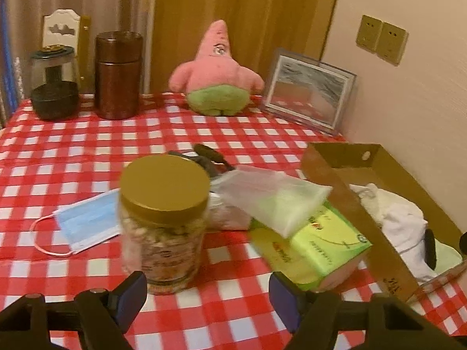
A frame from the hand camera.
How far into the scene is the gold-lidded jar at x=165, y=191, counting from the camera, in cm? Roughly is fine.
28 centimeters

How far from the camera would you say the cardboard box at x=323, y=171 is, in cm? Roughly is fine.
49 centimeters

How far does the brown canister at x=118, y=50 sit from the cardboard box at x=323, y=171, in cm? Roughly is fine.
47 centimeters

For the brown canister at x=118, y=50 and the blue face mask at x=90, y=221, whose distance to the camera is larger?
the brown canister

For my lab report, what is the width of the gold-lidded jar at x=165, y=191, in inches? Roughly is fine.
3 inches

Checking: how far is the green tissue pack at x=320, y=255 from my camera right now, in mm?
300 millimeters

